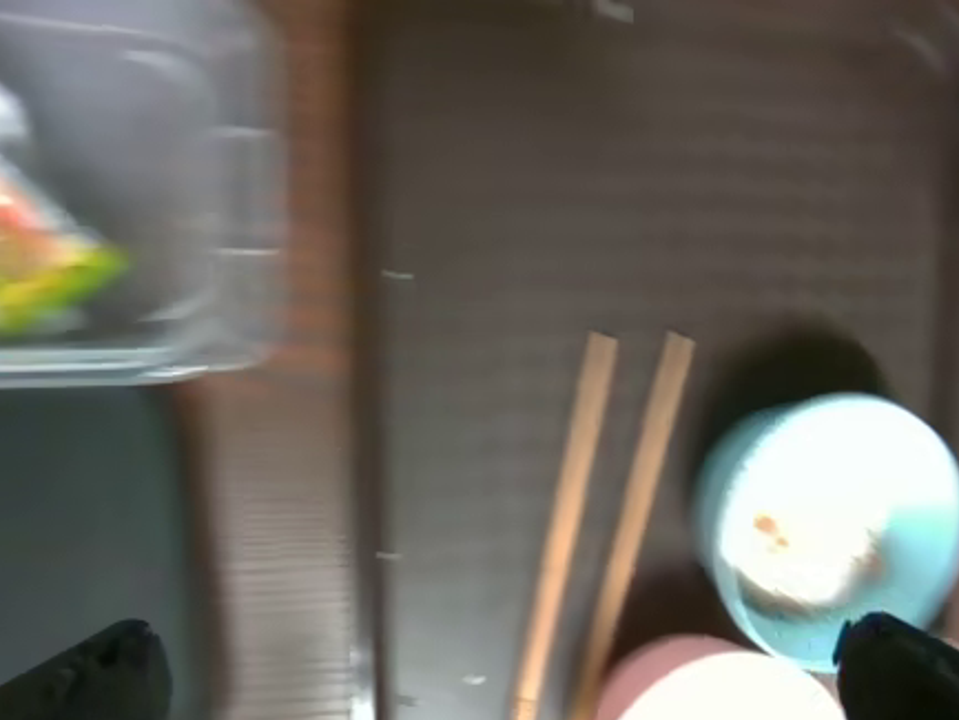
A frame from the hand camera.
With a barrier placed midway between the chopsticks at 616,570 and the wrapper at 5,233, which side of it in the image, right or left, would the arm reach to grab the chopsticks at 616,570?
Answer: Right.
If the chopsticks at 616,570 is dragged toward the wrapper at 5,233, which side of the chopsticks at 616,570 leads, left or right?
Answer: Left.
